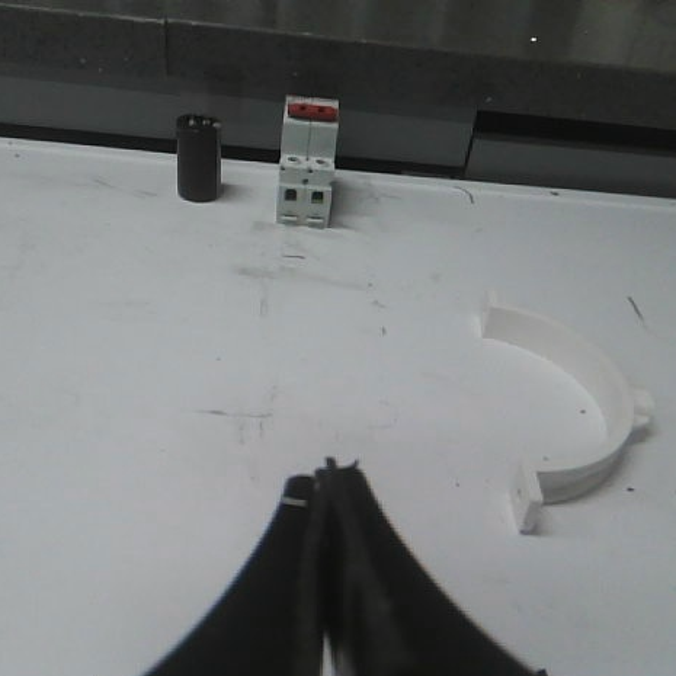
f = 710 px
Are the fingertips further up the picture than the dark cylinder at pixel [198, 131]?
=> No
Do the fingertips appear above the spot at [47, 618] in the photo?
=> Yes
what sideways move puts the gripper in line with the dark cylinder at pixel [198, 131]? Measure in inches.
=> Left by 3.2 inches
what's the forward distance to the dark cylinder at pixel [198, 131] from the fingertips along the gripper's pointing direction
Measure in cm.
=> 38.5 centimetres
